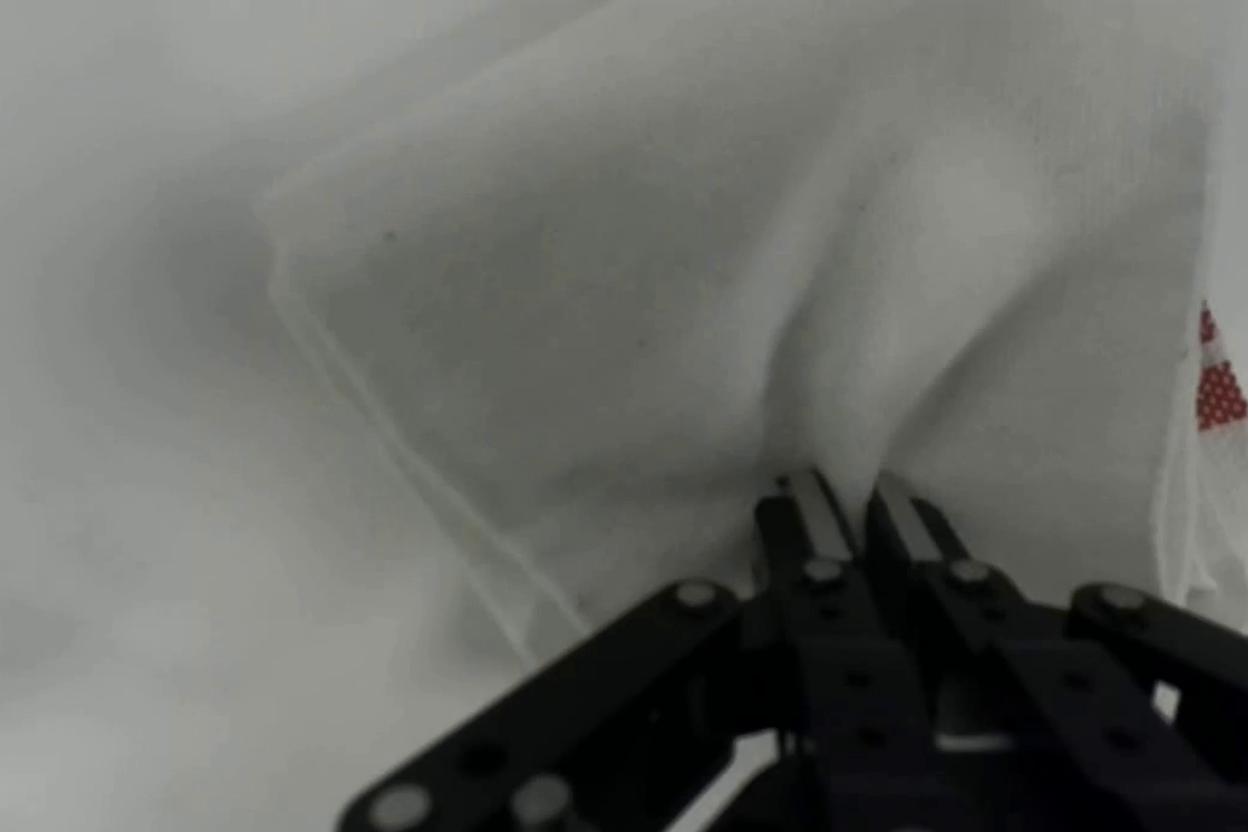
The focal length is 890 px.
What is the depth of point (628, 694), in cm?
10.3
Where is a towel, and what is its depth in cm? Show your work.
Location: (768, 237)
Opposite edges: (294, 334), (1203, 334)
Size in pixels = 1203 - 294 = 909 px
Physical size ~ 16.2 cm
Depth = focal length * physical size / size in pixels = 890 * 16.2 / 909 = 15.9 cm
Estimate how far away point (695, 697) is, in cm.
12.1
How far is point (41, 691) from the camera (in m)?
0.176
